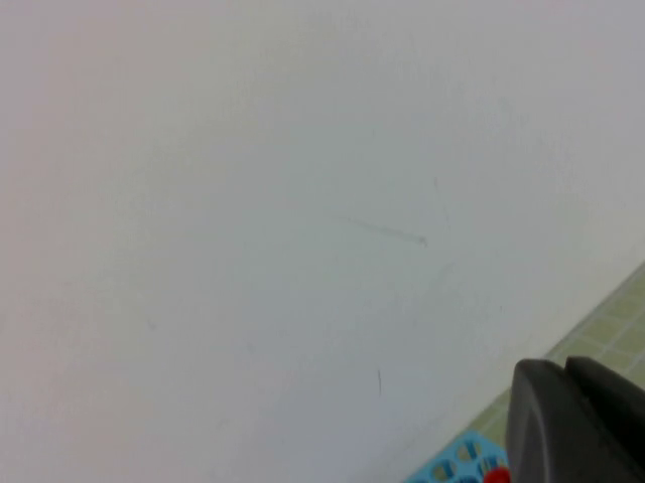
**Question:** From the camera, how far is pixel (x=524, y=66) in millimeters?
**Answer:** Around 629 mm.

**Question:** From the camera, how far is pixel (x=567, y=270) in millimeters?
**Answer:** Around 738 mm.

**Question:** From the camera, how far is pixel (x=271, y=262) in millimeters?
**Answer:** Around 523 mm.

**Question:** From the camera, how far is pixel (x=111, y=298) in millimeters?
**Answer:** Around 457 mm.

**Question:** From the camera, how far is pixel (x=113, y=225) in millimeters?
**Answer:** Around 445 mm.

